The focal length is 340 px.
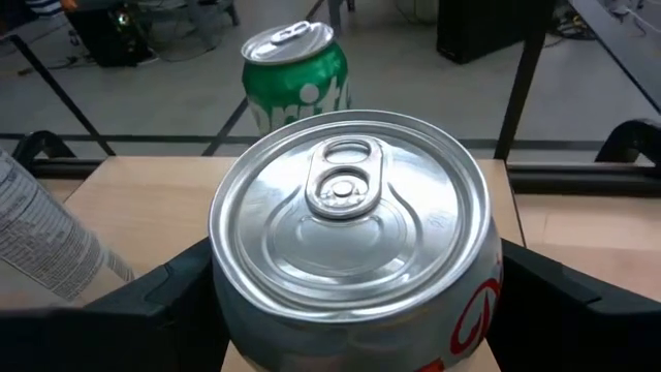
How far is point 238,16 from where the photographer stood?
3.295 meters

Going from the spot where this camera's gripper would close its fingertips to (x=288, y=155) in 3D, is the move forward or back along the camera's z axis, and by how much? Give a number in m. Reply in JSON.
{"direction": "back", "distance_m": 0.020}

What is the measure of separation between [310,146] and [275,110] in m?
0.112

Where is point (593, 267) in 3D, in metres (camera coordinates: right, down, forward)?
(0.193, 0.061, 0.242)

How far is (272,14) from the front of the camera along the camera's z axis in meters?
3.212

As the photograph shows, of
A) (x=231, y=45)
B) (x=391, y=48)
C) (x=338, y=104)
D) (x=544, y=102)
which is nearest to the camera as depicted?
(x=338, y=104)

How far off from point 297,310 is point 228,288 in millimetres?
15

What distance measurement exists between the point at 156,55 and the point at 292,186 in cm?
336.5

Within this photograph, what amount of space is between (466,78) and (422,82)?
0.248 meters

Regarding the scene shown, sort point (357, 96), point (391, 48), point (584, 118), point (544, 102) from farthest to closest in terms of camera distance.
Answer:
point (391, 48) → point (357, 96) → point (544, 102) → point (584, 118)

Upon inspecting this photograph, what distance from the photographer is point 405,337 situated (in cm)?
6.2

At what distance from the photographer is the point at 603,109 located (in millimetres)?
1589

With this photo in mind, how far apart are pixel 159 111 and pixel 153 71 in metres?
0.730

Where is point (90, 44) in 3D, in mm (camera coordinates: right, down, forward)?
(-2037, -1185, 2828)

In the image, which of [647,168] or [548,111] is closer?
[647,168]

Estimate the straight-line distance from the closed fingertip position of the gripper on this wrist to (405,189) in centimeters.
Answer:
3.7

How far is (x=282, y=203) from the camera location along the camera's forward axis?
0.258 ft

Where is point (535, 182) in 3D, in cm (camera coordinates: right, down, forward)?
(17.9, -0.1, 28.8)

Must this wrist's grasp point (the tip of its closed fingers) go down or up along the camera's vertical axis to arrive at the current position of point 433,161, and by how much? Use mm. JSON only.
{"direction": "up", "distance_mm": 24}

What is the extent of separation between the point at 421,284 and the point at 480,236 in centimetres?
1.6

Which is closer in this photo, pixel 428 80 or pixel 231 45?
pixel 428 80

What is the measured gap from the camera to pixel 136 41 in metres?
2.834

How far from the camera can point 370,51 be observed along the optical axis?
2.369m

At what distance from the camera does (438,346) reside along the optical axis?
2.60 inches

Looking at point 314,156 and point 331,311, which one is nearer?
point 331,311

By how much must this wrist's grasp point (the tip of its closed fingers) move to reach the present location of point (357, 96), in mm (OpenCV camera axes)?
(161, -536, 1883)

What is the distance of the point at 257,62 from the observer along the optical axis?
0.604 ft
